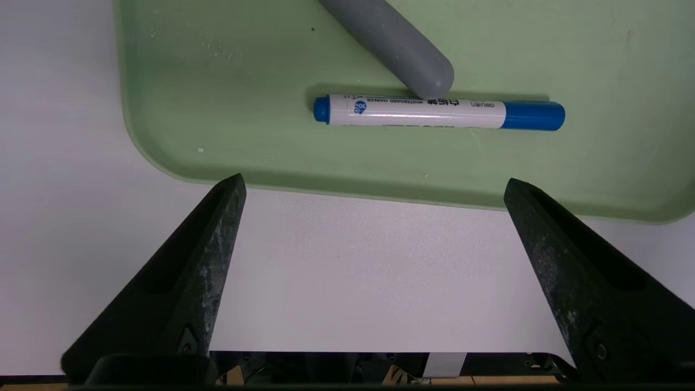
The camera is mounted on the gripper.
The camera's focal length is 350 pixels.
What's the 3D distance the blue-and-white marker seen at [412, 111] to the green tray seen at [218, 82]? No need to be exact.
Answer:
They're about 4 inches apart.
